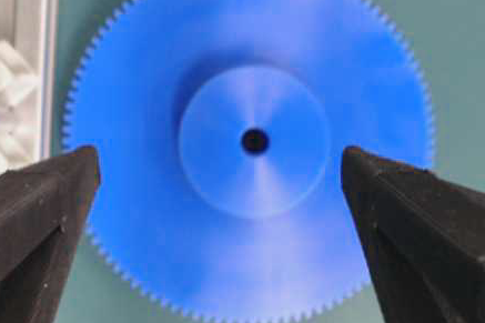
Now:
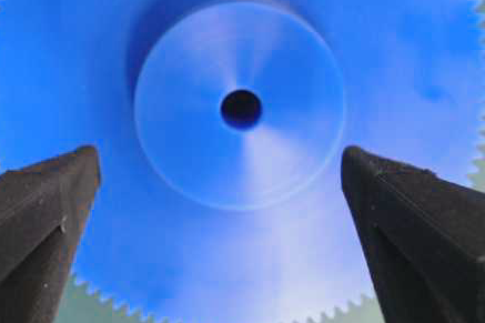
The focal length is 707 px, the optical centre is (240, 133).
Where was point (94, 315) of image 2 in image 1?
[132, 310]
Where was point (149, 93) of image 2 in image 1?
[191, 127]
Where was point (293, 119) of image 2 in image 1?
[292, 150]
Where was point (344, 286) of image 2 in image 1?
[327, 287]
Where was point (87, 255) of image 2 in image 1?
[133, 253]
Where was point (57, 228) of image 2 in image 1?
on the gripper
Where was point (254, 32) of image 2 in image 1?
[266, 88]
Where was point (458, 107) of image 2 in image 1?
[410, 150]
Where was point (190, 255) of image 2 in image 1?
[211, 256]
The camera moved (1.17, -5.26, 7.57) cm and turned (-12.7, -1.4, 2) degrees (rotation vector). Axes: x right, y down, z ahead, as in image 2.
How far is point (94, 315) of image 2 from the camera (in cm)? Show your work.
In image 1: (132, 310)
Lens distortion: small
Without the rotation = (132, 310) rotated by (12.7, 1.4, -2) degrees = (156, 153)
Disparity in y = 153 − 315 = -162 px
Pixels from centre = 153 − 133 = 20 px
Depth = (focal length × move down − pixels from centre × move ahead) ÷ disparity = (707 × (-5.26) − 20 × 7.57) ÷ (-162) = (-3718.82 − 151.4) ÷ (-162) = -3870.22 ÷ (-162) = 23.9 cm
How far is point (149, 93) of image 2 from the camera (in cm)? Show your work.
In image 1: (191, 127)
Lens distortion: small
Without the rotation = (191, 127) rotated by (12.7, 1.4, -2) degrees = (204, -31)
Disparity in y = -31 − 93 = -124 px
Pixels from centre = -31 − 133 = -164 px
Depth = (focal length × move down − pixels from centre × move ahead) ÷ disparity = (707 × (-5.26) − (-164) × 7.57) ÷ (-124) = (-3718.82 − (-1241.48)) ÷ (-124) = -2477.34 ÷ (-124) = 20.0 cm
